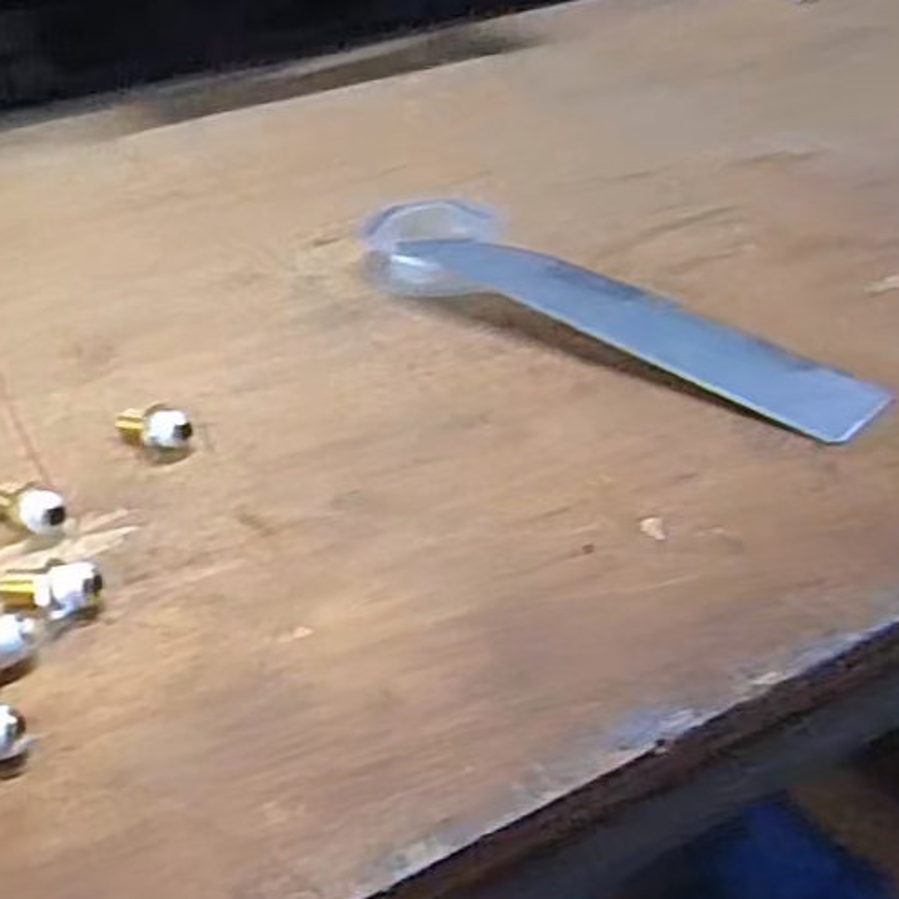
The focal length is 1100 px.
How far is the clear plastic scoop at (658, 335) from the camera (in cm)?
40.5
